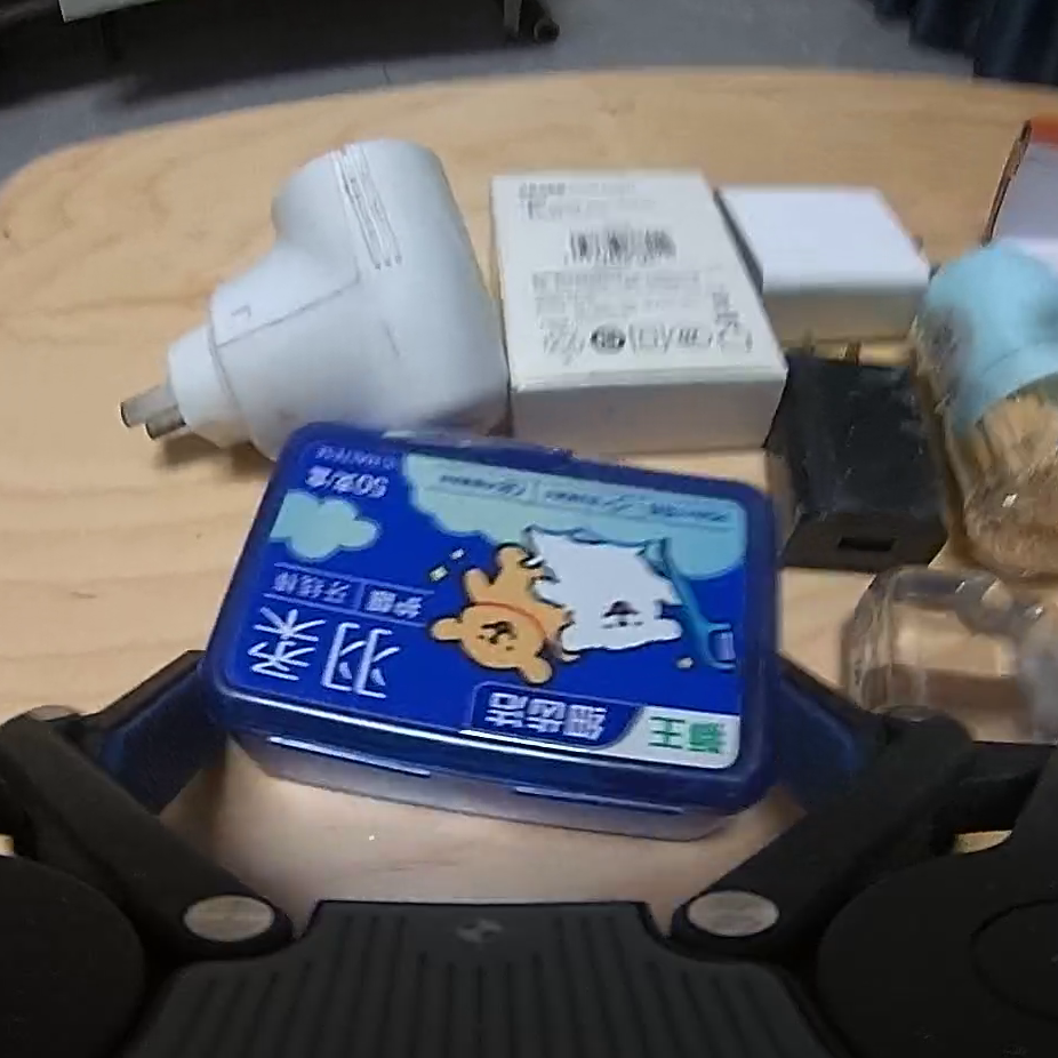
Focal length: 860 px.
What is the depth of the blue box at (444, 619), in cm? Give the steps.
Actual size ≈ 8.4 cm
Edge pixels: (230, 587), (775, 669)
Apparent size = sqrt((775 - 230)^2 + (669 - 587)^2) = 551 px
Distance = focal length * actual size / apparent size = 860 * 8.4 / 551 = 13.1 cm
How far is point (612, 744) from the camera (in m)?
0.114
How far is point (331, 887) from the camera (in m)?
0.138
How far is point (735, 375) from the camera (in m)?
0.169
